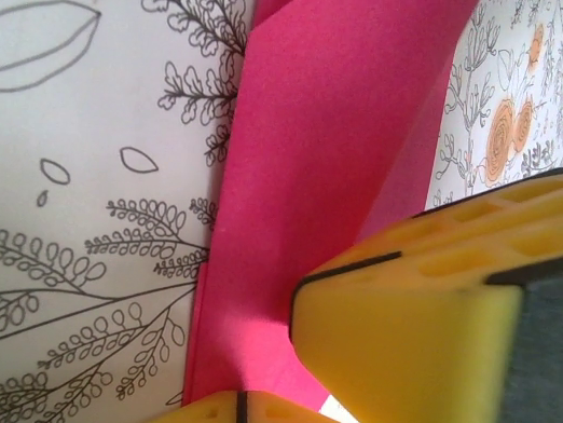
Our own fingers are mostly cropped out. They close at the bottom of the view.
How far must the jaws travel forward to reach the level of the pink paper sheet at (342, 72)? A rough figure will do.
0.02m
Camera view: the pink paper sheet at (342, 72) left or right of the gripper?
right
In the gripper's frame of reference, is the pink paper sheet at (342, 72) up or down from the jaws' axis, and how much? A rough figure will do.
0.07m up
